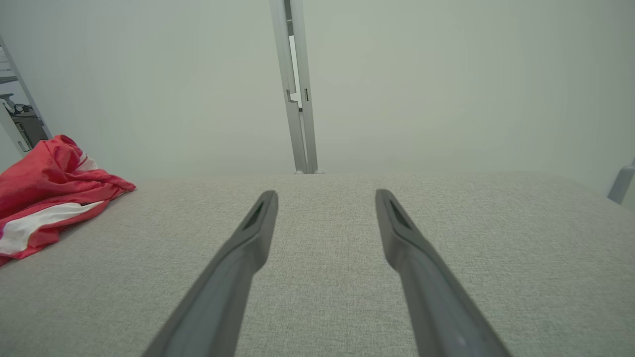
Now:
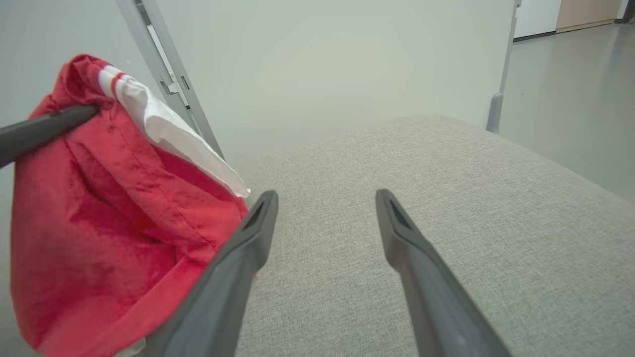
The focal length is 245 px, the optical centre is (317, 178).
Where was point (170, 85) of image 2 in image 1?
[293, 94]
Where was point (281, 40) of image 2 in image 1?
[404, 70]
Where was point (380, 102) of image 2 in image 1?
[489, 147]
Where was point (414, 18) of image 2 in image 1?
[551, 69]
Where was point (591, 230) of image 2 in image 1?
out of view
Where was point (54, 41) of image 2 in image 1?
[214, 41]
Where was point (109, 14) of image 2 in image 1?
[263, 26]
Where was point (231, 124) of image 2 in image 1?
[334, 137]
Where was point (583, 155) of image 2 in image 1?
out of view
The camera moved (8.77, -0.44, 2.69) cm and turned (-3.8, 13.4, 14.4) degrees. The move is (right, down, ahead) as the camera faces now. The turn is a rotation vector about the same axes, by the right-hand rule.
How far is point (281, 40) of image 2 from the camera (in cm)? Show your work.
In image 1: (404, 70)
Lens distortion: small
Without the rotation = (404, 70) rotated by (3.8, -13.4, -14.4) degrees = (315, 44)
Shift in x = 315 - 281 = 34 px
Pixels from centre = 315 - 317 = -2 px
Depth = (focal length * move right - pixels from centre * move ahead) / shift = (245 * 8.77 - (-2) * 2.69) / 34 = (2148.65 - (-5.38)) / 34 = 2154.03 / 34 = 63.4 cm
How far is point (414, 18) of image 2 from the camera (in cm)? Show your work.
In image 1: (551, 69)
Lens distortion: too large to triangulate
Depth ~ 66.0 cm
